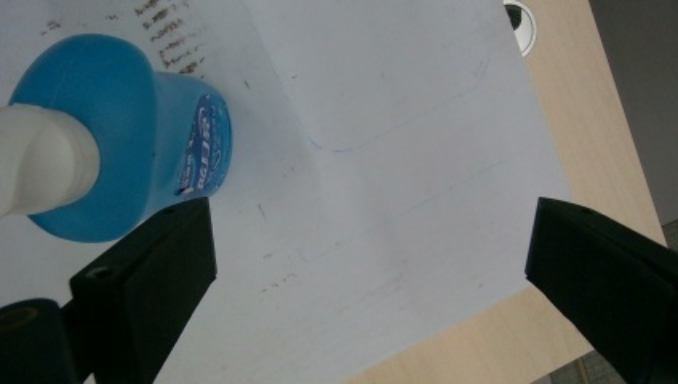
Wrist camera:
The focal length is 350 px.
Seen from the camera, the point at (402, 47) lies at a depth of 11.5 inches.
The distance of the point at (402, 47) from the point at (445, 140) is about 3.5 inches.
Between the point at (446, 138) and the point at (66, 44), the more distant from the lens is the point at (446, 138).
The segment joining the point at (303, 309) and the point at (446, 138) has a length of 7.9 inches.
The point at (303, 309) has a depth from the camera of 12.4 inches.
The distance separating the point at (66, 44) and the point at (181, 37) is roughly 6.4 inches.
The distance between the camera and the point at (314, 237) comes out to 12.1 inches.
